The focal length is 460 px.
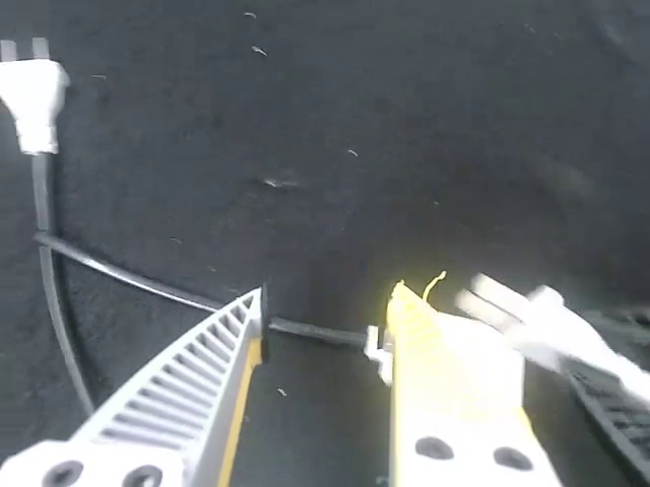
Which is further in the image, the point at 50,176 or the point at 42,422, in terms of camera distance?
the point at 50,176

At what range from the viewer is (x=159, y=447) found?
0.075m

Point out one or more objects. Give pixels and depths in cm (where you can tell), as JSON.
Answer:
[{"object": "thin black cable", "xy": [305, 330]}, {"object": "plug", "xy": [33, 96], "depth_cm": 19.4}]

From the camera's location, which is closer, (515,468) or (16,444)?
(515,468)

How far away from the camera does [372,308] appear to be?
0.623 ft

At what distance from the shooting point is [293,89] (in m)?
0.221

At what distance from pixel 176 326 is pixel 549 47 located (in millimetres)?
236

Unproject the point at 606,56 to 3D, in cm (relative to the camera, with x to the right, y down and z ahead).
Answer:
(15.9, -9.8, 25.0)

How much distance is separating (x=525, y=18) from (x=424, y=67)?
2.80 inches

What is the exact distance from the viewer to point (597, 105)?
0.239 m

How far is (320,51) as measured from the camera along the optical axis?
231 mm

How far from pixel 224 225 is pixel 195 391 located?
0.112 metres

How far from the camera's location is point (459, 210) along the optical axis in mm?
210

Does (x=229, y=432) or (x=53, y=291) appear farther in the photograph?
(x=53, y=291)

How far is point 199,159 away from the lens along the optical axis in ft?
0.666

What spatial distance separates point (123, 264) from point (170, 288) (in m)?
0.021

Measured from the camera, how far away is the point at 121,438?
0.250ft

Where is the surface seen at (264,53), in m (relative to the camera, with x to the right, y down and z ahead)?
(-0.024, -0.090, 0.227)
